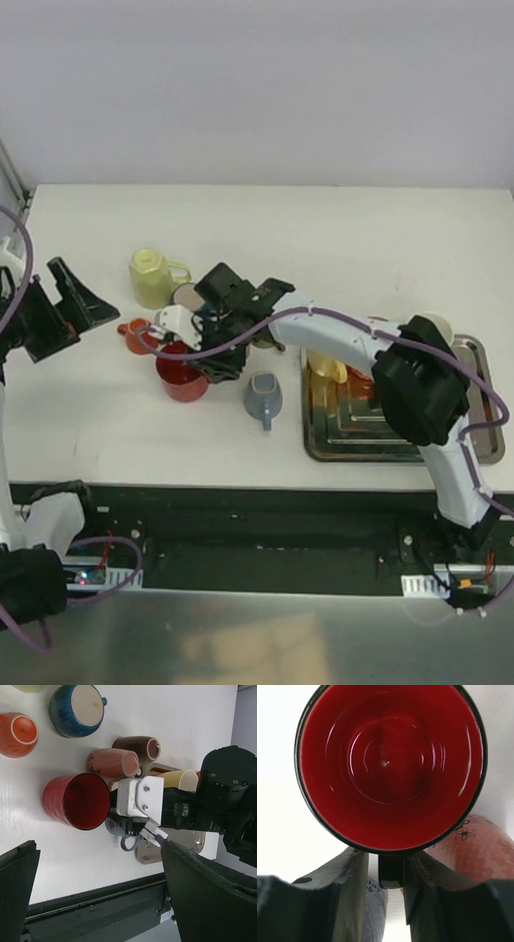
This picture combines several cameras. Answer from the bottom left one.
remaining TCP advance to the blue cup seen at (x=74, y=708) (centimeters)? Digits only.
25.0
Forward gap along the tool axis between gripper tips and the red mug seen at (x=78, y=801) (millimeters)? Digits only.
206
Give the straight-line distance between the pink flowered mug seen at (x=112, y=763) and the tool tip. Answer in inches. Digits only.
9.8
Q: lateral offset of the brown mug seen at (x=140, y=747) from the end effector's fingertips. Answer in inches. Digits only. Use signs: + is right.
+2.8
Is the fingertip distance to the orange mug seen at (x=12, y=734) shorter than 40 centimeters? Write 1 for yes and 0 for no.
1
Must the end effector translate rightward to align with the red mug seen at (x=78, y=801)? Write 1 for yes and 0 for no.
0
